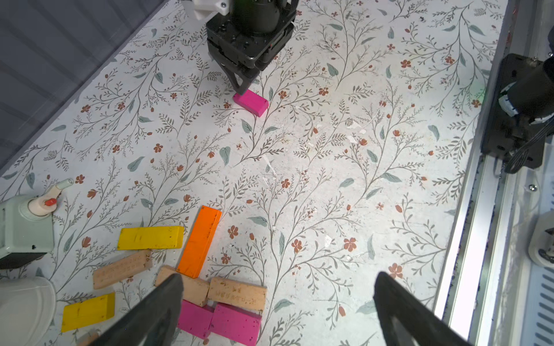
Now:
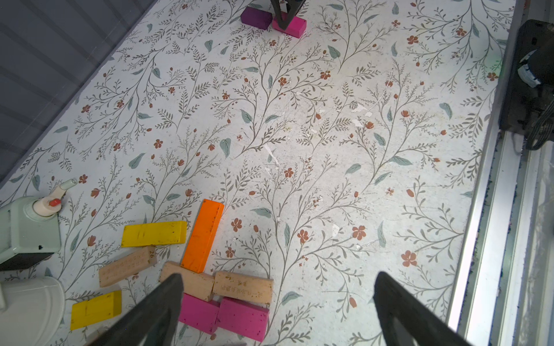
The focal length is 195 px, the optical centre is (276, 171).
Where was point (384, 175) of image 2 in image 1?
[375, 190]
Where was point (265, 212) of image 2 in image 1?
[261, 220]
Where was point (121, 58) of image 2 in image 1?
[124, 60]
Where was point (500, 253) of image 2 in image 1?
[478, 269]
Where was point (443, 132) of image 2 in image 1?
[431, 153]
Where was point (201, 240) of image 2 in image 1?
[198, 245]
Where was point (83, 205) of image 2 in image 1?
[79, 206]
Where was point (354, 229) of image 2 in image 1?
[345, 241]
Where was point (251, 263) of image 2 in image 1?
[246, 270]
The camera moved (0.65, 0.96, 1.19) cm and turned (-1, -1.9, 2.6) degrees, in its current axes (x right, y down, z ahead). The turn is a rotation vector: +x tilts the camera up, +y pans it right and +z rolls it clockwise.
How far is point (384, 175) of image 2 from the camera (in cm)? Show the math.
Match in image 1: (375, 190)
Lens distortion: small
With the camera's turn undone = (375, 190) rotated by (1, 1.9, -2.6) degrees = (384, 182)
Parallax in y = 182 - 175 = 7 px, too small to triangulate
Depth by eye: about 27.4 cm
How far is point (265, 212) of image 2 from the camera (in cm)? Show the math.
Match in image 1: (261, 220)
Lens distortion: small
With the camera's turn undone = (261, 220) rotated by (1, 1.9, -2.6) degrees = (270, 217)
Parallax in x = 270 - 265 = 5 px, too small to triangulate
Depth by eye: about 27.9 cm
